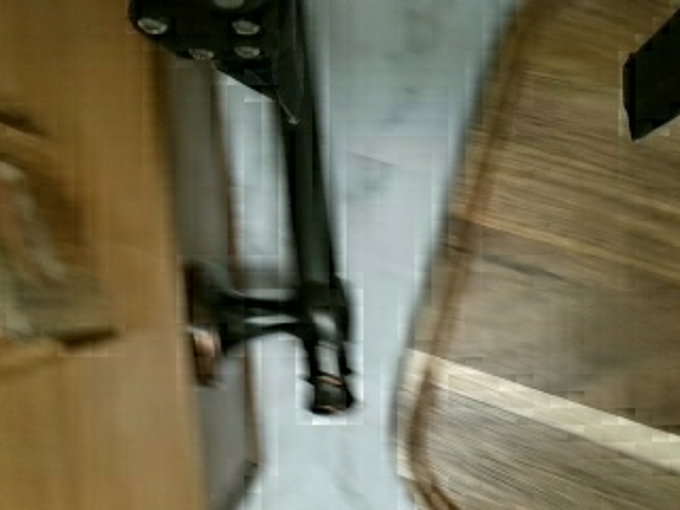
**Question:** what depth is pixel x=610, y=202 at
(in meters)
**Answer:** Roughly 0.339 m.

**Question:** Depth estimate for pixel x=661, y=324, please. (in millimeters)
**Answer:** Roughly 337 mm.

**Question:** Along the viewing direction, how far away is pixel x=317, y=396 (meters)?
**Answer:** Roughly 0.276 m.

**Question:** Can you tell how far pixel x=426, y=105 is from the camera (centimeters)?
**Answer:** Roughly 35.6 cm.

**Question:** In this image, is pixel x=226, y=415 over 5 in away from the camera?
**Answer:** Yes.

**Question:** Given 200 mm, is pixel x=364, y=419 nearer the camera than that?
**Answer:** No.

